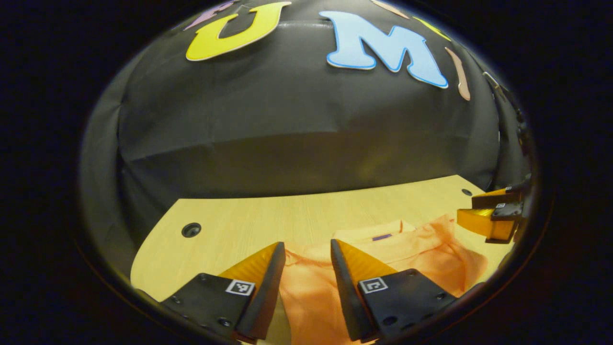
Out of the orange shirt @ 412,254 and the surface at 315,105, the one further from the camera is the surface at 315,105.
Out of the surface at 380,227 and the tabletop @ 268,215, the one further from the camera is the tabletop @ 268,215.
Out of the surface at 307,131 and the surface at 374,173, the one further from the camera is the surface at 374,173.
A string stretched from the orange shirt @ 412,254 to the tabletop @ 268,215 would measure 309mm.
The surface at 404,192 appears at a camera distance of 386mm.
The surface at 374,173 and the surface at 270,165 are 281mm apart.
